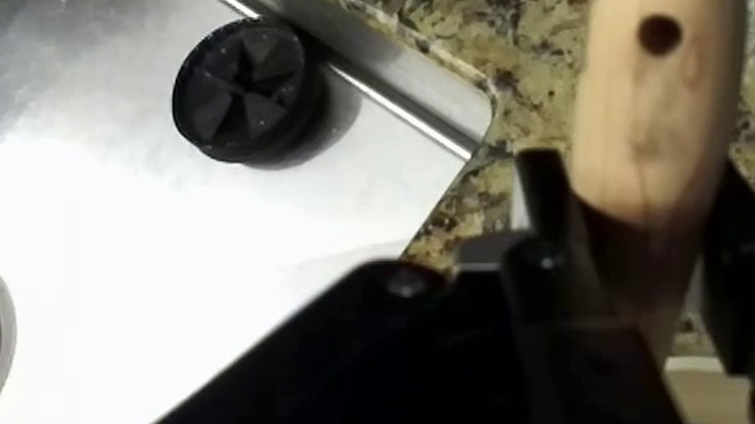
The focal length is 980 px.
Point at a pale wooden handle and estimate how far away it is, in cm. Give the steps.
Position in the image: (665, 30)
Edges: (577, 93), (735, 119)
Apparent size = sqrt((735 - 577)^2 + (119 - 93)^2) = 160 px
True size ≈ 2.3 cm
Distance = focal length * true size / apparent size = 980 * 2.3 / 160 = 14.1 cm
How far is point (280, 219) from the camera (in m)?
0.543
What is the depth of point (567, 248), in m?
0.137
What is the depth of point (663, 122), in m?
0.138
